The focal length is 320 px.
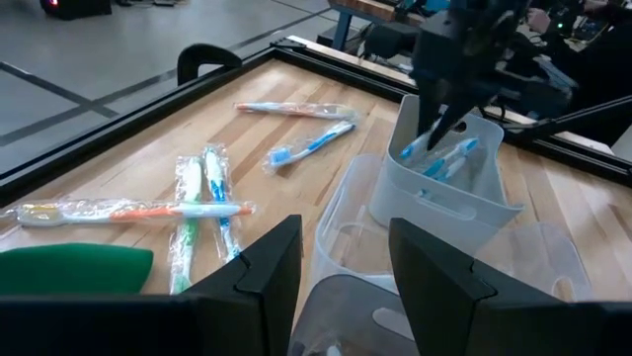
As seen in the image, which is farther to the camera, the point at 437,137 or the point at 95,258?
the point at 437,137

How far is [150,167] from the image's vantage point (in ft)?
1.11

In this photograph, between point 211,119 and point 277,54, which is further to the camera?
point 277,54

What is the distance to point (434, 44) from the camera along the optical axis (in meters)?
0.24

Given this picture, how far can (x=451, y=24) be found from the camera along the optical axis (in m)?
0.24

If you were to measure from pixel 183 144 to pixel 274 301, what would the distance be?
1.168ft

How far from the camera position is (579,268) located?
24.1 centimetres

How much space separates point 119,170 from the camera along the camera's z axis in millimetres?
326

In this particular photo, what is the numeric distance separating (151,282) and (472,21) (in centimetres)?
31.8

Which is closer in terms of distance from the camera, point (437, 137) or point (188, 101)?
point (437, 137)

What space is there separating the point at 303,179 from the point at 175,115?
0.648ft

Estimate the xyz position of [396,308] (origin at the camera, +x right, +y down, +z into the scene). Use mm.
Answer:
(48, 78, 194)

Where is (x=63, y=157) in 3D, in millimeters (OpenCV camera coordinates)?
(-243, -22, 303)

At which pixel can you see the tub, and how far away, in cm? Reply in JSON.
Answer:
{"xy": [445, 198], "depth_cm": 29.7}

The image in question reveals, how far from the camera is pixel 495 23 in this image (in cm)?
25.0

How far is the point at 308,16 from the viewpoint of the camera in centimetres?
422.9

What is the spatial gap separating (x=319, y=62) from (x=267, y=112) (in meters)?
0.23

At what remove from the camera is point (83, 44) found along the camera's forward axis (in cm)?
246.3
